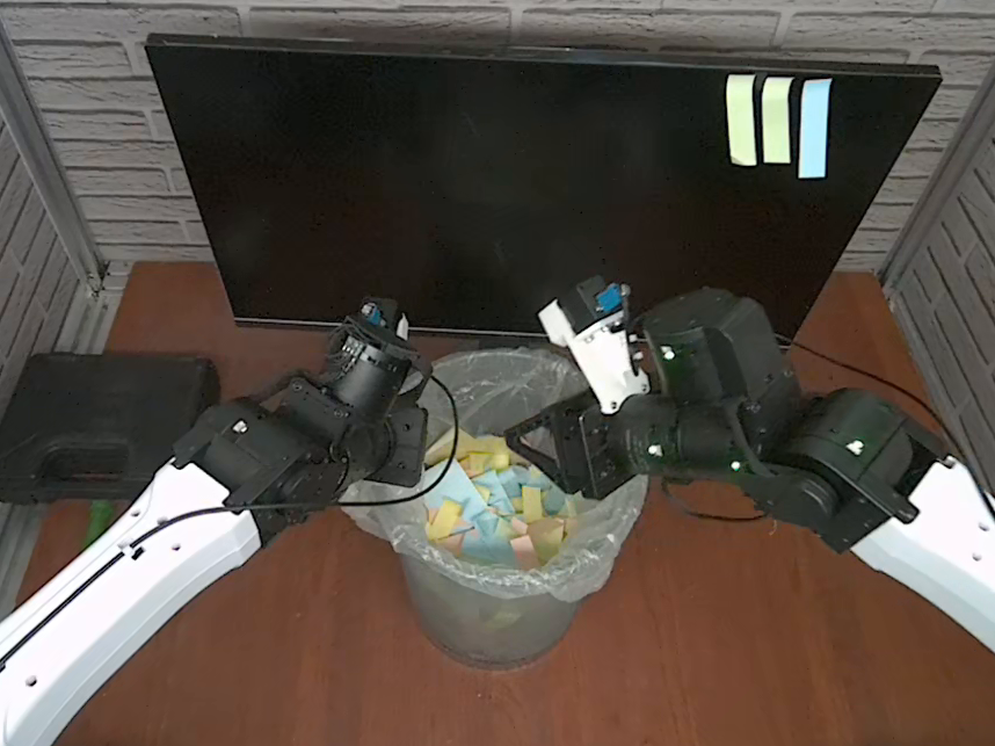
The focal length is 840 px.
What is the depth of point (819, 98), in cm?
64.8
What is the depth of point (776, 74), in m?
0.64
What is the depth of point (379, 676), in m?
0.87
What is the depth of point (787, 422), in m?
0.51
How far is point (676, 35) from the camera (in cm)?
97.8
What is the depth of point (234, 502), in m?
0.48
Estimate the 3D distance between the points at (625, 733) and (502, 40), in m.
0.77
